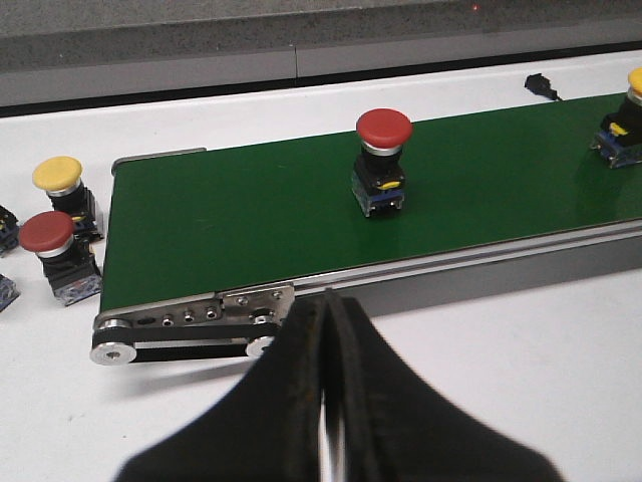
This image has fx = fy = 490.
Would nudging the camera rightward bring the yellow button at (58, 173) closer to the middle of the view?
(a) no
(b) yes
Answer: a
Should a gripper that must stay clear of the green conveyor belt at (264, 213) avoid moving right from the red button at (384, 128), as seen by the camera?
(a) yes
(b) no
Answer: b
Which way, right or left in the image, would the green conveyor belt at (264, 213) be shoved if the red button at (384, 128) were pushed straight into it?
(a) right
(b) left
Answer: b
